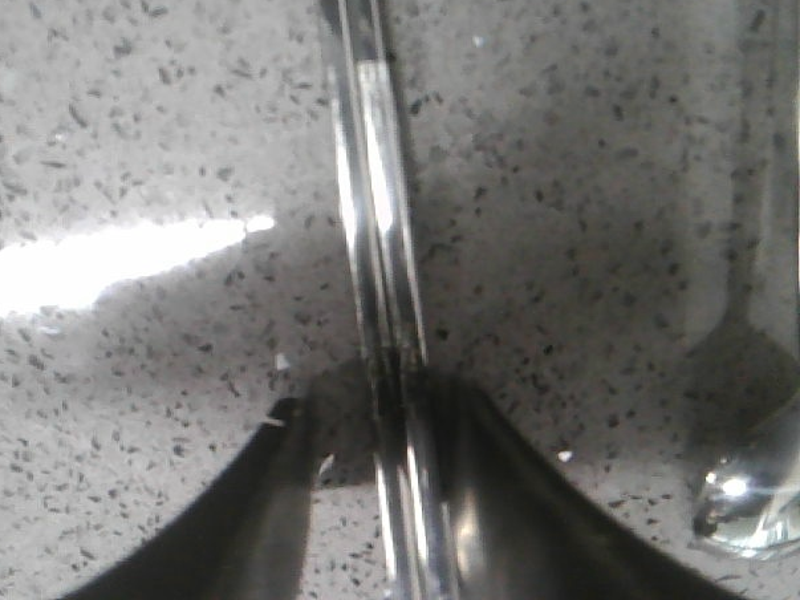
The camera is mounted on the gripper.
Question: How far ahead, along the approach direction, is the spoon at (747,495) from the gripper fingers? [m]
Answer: 0.012 m

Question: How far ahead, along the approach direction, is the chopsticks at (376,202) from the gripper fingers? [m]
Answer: 0.014 m

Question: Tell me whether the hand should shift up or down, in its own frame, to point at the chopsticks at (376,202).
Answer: up

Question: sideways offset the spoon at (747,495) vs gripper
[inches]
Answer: 2.9 in to the right

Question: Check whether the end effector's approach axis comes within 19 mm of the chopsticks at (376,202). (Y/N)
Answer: N

